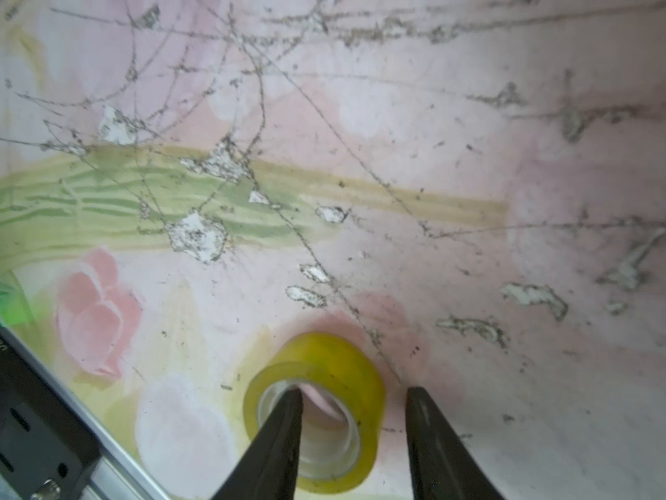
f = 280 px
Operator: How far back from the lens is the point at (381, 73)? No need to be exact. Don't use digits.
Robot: eighty-one millimetres
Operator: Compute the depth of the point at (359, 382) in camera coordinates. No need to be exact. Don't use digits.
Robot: ninety-one millimetres
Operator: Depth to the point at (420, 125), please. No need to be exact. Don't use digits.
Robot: eighty millimetres
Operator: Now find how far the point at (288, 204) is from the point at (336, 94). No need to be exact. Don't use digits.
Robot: thirty-six millimetres
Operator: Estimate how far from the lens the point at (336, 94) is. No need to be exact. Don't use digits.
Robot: eighty-six millimetres
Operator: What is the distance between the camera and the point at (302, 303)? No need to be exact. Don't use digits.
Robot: one hundred four millimetres
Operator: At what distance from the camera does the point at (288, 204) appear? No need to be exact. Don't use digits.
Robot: ninety-nine millimetres
